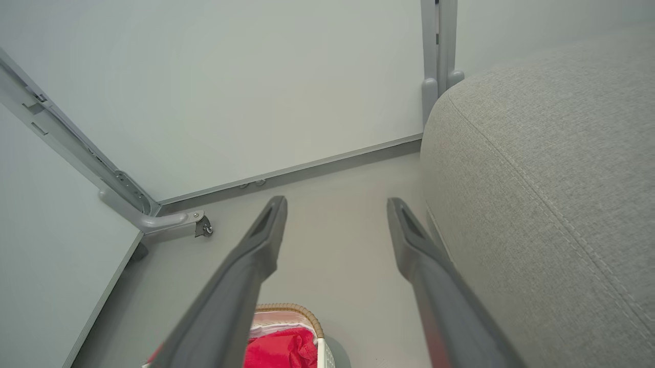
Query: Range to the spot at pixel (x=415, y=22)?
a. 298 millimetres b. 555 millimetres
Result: b
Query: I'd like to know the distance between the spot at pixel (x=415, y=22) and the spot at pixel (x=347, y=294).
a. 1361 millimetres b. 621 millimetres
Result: b
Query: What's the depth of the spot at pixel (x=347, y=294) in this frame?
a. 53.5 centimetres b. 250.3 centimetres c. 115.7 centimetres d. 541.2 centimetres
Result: a
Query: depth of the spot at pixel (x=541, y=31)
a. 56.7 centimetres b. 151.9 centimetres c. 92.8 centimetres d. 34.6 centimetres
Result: a
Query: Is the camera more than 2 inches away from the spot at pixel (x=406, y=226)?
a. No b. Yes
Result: b
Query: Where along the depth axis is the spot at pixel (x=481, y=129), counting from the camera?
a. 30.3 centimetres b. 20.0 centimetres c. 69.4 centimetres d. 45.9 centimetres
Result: a
